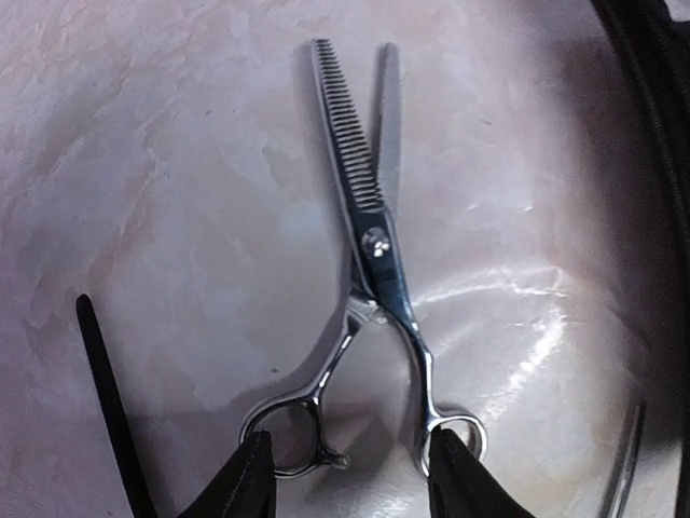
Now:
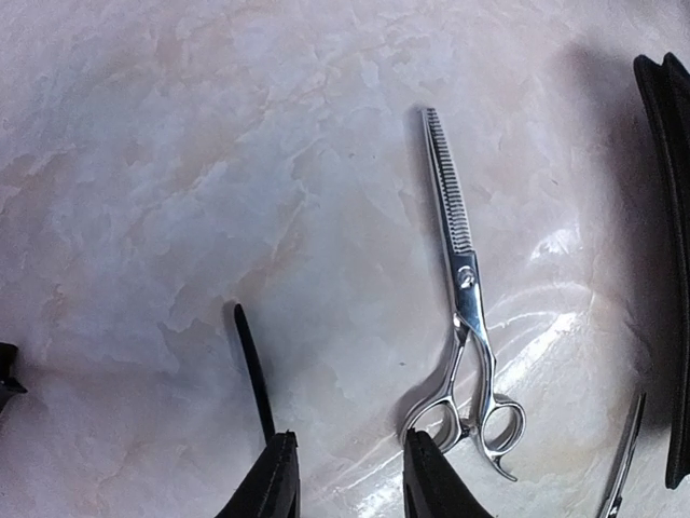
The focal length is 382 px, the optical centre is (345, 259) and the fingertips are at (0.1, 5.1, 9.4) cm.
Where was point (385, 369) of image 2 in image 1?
[253, 377]
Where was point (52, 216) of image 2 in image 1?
out of view
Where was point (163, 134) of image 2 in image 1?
[34, 120]
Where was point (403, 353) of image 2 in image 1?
[275, 356]
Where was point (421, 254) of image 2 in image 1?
[292, 224]
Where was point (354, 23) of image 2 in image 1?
out of view
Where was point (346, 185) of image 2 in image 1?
[201, 147]
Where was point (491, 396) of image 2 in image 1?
[430, 407]
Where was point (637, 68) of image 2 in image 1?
out of view
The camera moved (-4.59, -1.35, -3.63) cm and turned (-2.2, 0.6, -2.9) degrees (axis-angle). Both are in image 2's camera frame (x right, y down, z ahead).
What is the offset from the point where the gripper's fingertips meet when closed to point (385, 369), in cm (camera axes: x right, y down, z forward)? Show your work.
Match in image 1: (253, 377)
Lens distortion: small
With the camera's turn undone = (253, 377) rotated by (2.2, -0.6, 2.9) degrees = (244, 357)
Disparity in x = 244 - 385 = -141 px
Pixels from centre = 244 - 345 = -101 px
Depth = (focal length × move right - pixels from centre × move ahead) / disparity = (382 × (-4.59) - (-101) × (-3.63)) / (-141) = (-1753.38 - 366.63) / (-141) = -2120.01 / (-141) = 15.0 cm
Right of the camera = (x - centre x) × depth / focal length = (385 - 345) × 15.0 / 382 = 1.6 cm
Down from the camera = (y - centre y) × depth / focal length = (369 - 259) × 15.0 / 382 = 4.3 cm
Offset = (right, down, depth) - fingertips = (1.6, 4.3, 15.0) - (0.1, 5.1, 9.4) = (1.5, -0.8, 5.6) cm
Between the fingers? no
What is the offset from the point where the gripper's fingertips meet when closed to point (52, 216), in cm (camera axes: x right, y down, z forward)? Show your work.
Match in image 1: out of view, so can't triangulate
Depth ≈ 13.7 cm
Right of the camera ≈ -13.4 cm
Down from the camera ≈ -2.0 cm
Offset = (right, down, depth) - fingertips = (-13.4, -2.0, 13.7) - (0.1, 5.1, 9.4) = (-13.5, -7.1, 4.3) cm
Between the fingers? no
